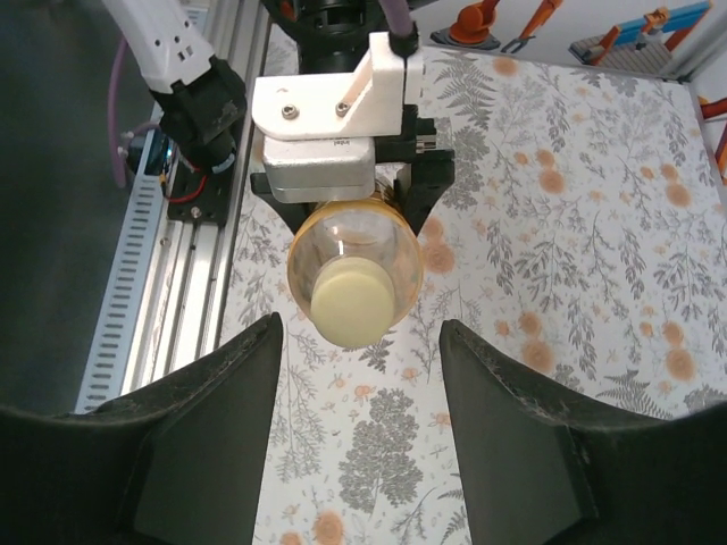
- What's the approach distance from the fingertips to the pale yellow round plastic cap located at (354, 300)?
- 1.0 cm
